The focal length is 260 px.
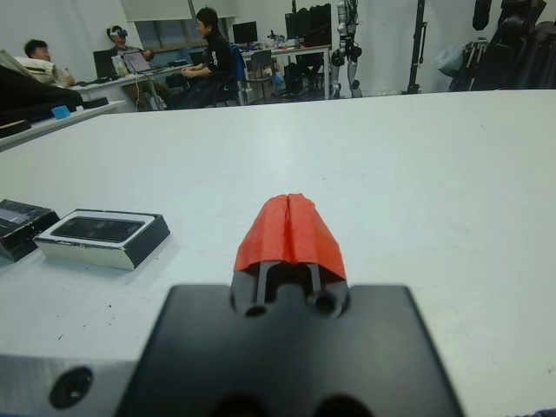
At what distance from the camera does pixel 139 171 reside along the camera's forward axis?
15.35 inches

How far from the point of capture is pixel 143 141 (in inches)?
21.31

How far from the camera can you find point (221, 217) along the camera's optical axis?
0.259m

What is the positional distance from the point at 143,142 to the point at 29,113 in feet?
2.630

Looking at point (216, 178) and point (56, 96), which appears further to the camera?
point (56, 96)

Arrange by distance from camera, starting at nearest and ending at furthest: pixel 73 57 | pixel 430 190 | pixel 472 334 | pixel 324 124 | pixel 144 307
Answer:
pixel 472 334, pixel 144 307, pixel 430 190, pixel 324 124, pixel 73 57

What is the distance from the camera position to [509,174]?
272 millimetres

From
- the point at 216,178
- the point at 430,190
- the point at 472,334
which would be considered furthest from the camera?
the point at 216,178

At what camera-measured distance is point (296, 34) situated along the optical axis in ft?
10.211

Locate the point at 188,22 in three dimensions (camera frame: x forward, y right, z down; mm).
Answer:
(3585, -1374, -2835)

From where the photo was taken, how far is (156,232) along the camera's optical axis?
224 mm

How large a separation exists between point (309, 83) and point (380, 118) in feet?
10.653

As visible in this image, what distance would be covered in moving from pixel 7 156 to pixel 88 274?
63.4 centimetres

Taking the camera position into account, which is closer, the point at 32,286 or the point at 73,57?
the point at 32,286

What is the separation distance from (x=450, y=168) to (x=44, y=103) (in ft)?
4.528

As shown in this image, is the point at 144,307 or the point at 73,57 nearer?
the point at 144,307

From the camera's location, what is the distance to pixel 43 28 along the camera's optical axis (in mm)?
2463

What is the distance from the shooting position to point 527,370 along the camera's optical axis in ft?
0.365

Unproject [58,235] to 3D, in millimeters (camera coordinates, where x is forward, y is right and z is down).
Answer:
(218, -194, 9)

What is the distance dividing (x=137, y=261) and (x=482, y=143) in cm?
44.1

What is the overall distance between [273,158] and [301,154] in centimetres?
4.5

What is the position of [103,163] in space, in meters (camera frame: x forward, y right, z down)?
(0.442, -0.313, -0.105)

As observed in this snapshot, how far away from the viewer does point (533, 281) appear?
0.152 m
